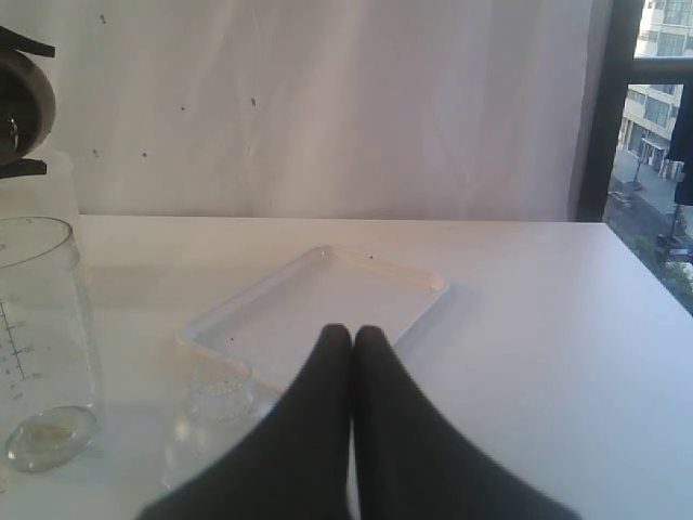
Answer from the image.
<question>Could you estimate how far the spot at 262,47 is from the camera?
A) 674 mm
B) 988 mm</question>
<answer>A) 674 mm</answer>
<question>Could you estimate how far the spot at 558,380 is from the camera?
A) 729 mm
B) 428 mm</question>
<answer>B) 428 mm</answer>
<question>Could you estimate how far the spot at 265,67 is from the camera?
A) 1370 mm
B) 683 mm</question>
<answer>B) 683 mm</answer>
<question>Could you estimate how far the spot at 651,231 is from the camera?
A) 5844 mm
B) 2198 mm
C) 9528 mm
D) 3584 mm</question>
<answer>B) 2198 mm</answer>
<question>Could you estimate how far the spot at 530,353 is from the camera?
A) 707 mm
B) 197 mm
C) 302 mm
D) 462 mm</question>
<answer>D) 462 mm</answer>
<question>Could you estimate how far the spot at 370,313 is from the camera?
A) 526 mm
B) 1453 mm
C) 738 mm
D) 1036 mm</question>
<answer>A) 526 mm</answer>
